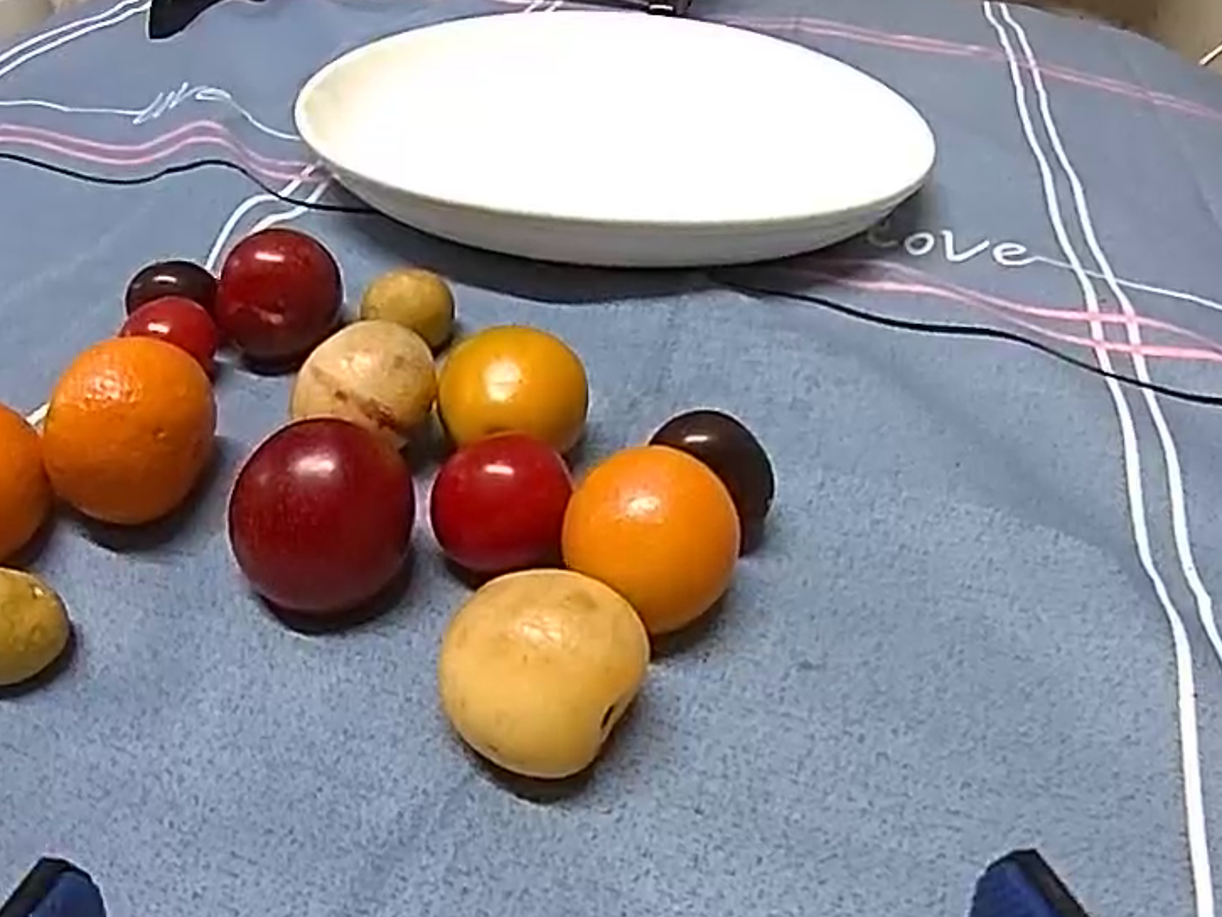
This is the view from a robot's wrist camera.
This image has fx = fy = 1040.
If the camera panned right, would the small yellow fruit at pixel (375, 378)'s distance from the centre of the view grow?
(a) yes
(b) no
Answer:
a
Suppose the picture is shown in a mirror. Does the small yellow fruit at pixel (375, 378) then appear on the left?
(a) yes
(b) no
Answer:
b
